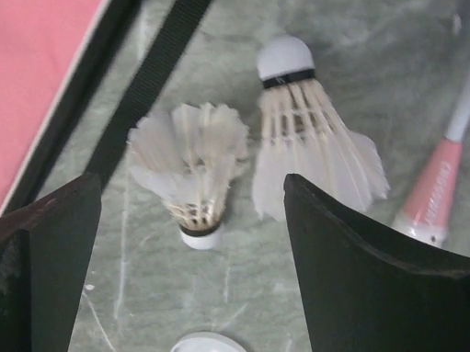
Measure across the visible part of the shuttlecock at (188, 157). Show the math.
Actual size: about 8.2 cm
Opposite edges: (188, 105), (188, 244)
Size in the image = 244 - 105 = 139 px
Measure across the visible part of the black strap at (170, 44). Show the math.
Actual size: about 1.7 cm
Opposite edges: (155, 37), (183, 51)
Size in the image = sqrt((183 - 155)^2 + (51 - 37)^2) = 31 px
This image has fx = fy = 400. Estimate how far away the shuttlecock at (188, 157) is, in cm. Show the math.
Depth = focal length * actual size / size in the image = 400 * 8.2 / 139 = 23.6 cm
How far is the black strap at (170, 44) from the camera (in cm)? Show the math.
Depth = focal length * actual size / size in the image = 400 * 1.7 / 31 = 21.9 cm
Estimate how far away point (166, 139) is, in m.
0.235
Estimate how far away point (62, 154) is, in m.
0.267
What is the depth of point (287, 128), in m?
0.184
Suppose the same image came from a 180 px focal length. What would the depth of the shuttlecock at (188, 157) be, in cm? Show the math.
Depth = focal length * actual size / size in the image = 180 * 8.2 / 139 = 10.6 cm
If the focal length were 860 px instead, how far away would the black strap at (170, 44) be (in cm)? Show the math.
Depth = focal length * actual size / size in the image = 860 * 1.7 / 31 = 47.2 cm
